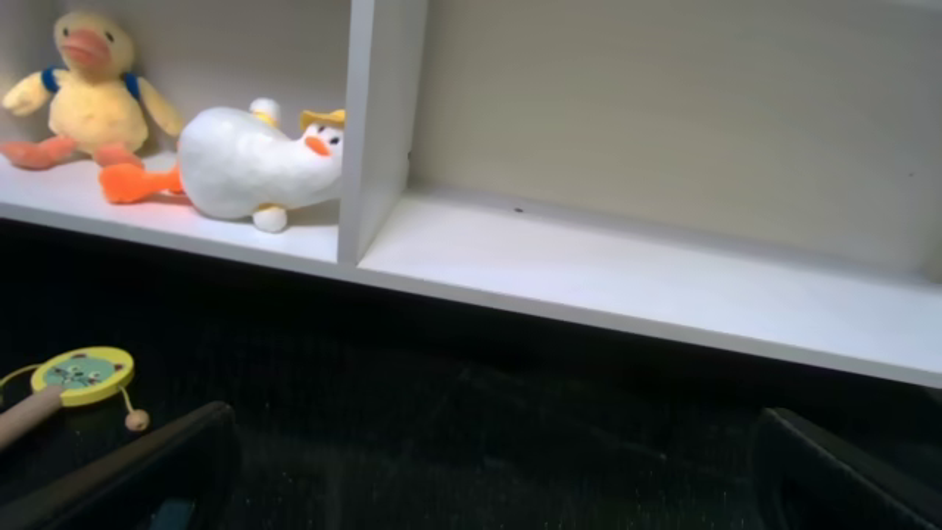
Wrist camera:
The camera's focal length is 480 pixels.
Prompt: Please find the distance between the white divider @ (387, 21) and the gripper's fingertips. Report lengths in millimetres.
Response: 257

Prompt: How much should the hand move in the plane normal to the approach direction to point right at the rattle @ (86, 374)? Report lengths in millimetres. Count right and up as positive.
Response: -237, -122

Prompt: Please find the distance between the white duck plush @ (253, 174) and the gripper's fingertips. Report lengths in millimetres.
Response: 272

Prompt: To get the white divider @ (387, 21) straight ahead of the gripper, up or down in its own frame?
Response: up

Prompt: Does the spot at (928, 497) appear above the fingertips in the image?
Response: no

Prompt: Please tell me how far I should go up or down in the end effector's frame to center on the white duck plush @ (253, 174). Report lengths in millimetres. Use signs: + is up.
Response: -20

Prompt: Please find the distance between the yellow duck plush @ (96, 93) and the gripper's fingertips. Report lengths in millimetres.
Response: 437

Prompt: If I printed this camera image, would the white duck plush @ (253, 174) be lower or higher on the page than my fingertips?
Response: higher

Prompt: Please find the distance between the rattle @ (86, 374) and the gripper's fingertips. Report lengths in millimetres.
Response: 306

